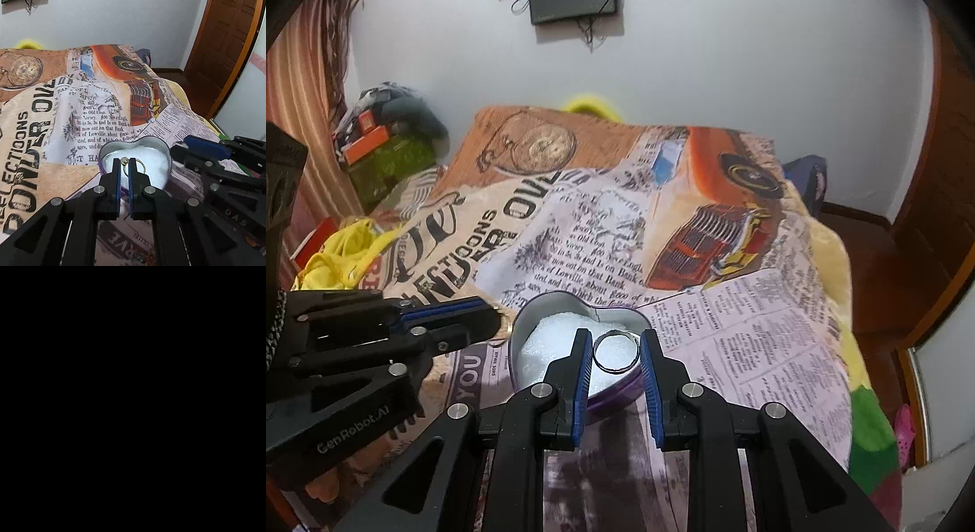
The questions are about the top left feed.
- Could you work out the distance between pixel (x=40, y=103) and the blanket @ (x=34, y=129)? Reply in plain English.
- My estimate is 0.050 meters.
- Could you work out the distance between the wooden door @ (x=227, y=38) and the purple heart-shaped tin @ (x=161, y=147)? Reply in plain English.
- My estimate is 1.857 meters.
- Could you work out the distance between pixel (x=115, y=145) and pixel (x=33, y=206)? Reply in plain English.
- My estimate is 0.137 meters.
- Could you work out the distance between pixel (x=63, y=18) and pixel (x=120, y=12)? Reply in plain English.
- My estimate is 0.537 meters.
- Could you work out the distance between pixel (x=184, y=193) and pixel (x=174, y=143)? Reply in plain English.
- My estimate is 0.095 meters.
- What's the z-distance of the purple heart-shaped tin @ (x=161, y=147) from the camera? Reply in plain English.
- About 0.205 meters.
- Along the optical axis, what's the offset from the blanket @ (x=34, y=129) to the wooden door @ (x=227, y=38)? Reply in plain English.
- The gap is 0.921 meters.
